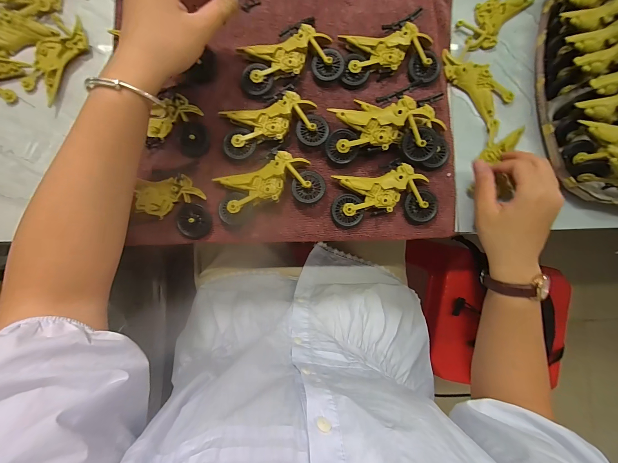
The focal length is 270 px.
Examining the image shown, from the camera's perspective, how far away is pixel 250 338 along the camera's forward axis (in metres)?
0.362

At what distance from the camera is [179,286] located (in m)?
0.655

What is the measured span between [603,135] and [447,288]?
0.399m

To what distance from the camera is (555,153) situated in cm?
31.2

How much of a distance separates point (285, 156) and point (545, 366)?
0.361 metres

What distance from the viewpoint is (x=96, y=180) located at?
214mm

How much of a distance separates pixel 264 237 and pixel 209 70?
0.199 meters

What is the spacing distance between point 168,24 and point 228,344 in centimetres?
35.5

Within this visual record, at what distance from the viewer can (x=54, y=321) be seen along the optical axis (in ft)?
0.627

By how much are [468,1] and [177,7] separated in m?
0.339

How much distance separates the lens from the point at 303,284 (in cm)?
44.4

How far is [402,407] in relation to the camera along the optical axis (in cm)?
23.7

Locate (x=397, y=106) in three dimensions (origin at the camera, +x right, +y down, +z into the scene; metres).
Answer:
(0.093, -0.131, 0.283)

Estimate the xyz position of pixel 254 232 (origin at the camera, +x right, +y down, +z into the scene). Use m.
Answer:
(-0.063, 0.002, 0.310)

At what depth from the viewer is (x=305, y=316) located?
0.400 meters

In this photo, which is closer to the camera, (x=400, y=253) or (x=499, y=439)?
(x=499, y=439)

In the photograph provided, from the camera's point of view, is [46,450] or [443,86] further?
[443,86]

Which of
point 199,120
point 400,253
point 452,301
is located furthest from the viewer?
point 452,301

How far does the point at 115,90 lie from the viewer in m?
0.202

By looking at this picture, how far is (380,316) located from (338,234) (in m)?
0.188

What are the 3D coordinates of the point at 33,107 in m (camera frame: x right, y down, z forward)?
(-0.316, -0.142, 0.311)

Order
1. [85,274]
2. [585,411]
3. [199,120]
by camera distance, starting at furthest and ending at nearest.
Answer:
[585,411], [199,120], [85,274]

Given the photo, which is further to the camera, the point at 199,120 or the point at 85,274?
the point at 199,120
